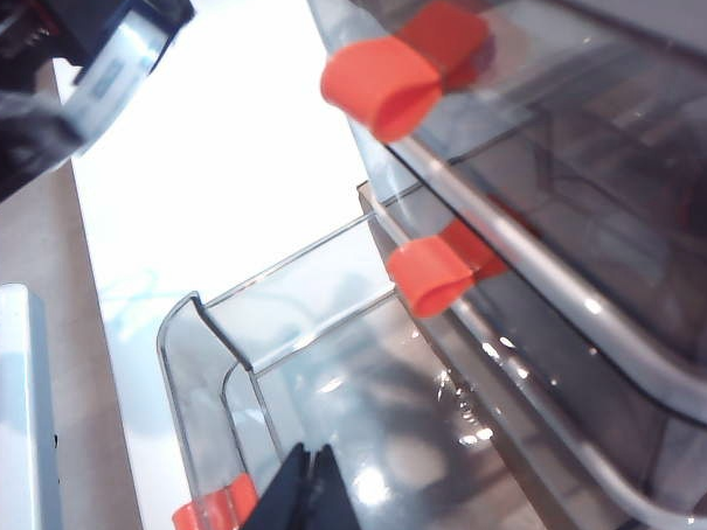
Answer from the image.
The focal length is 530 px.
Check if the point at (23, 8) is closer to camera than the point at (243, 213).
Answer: yes
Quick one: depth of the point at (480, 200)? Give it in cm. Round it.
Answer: 9 cm
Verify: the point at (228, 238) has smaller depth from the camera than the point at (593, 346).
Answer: no
